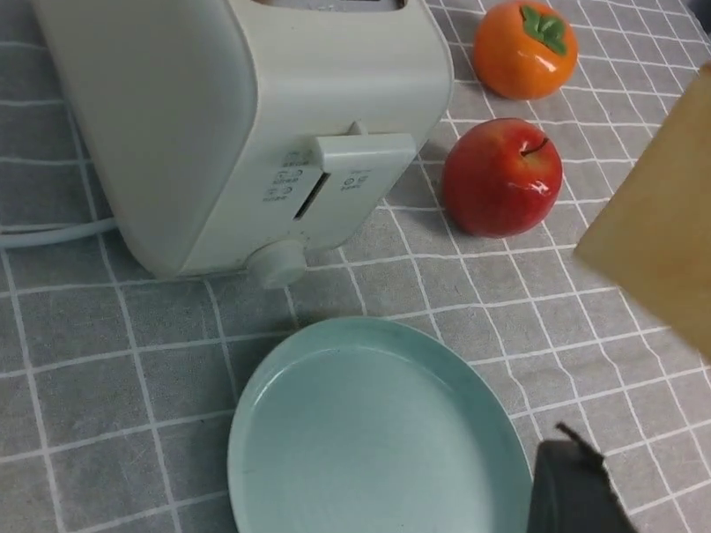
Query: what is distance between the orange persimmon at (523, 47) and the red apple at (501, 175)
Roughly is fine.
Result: 16 cm
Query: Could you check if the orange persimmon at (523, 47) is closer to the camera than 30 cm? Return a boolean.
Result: false
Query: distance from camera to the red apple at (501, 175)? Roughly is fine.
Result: 52 cm
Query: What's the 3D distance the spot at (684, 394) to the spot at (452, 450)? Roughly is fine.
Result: 23 cm
